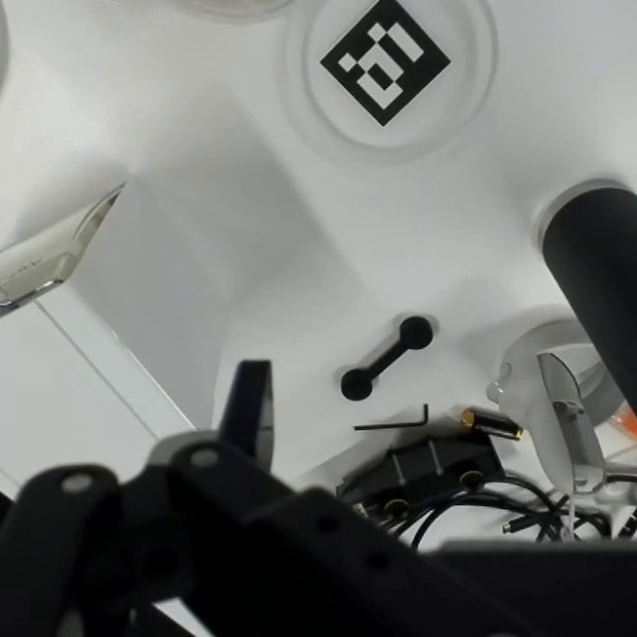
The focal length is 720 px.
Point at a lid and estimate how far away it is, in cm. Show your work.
Location: (390, 59)
Edges: (285, 57), (495, 57)
Apparent size = 495 - 285 = 210 px
Physical size ~ 12.4 cm
Distance = focal length * physical size / apparent size = 720 * 12.4 / 210 = 42.5 cm
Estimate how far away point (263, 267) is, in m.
0.494
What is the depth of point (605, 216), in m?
0.420
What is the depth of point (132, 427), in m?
0.383
